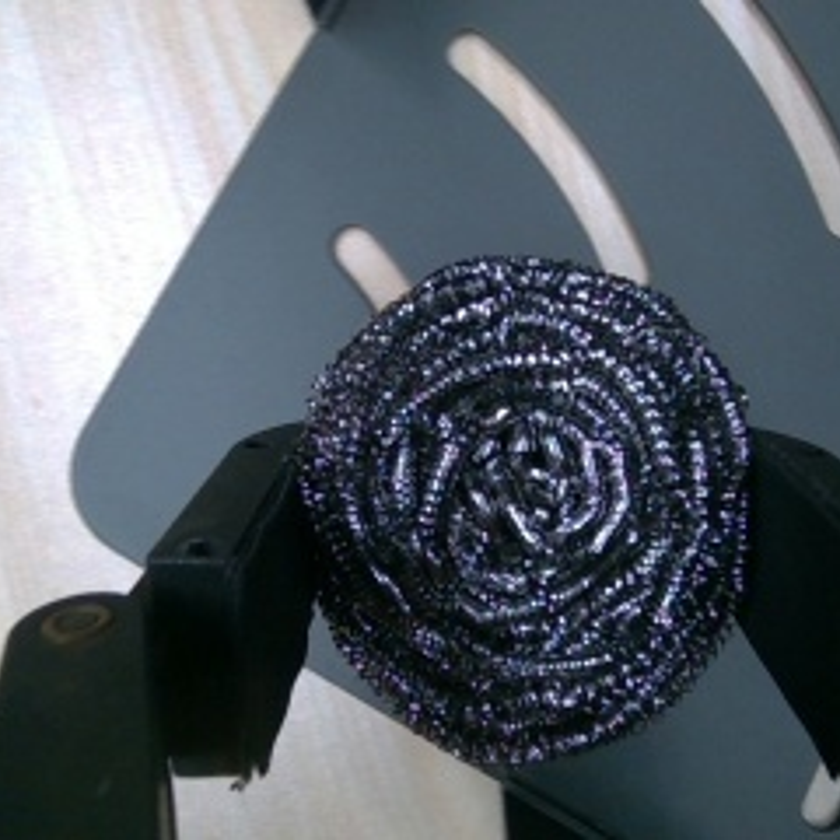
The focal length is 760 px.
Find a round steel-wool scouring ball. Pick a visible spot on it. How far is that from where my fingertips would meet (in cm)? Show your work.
Where the fingertips would meet: pixel (506, 478), depth ≈ 11.2 cm
Round steel-wool scouring ball: pixel (523, 449), depth ≈ 7.5 cm
Forward = object depth - fingertip depth = 7.5 - 11.2 = -3.7 cm
Right of the fingertips ≈ -0.1 cm
Down from the fingertips ≈ -0.6 cm
Total distance = √(forward² + right² + down²) = √((-3.7)² + (-0.1)² + (-0.6)²) = 3.7 cm
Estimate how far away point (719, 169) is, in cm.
13.7
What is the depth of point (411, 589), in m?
0.075
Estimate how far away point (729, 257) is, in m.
0.137
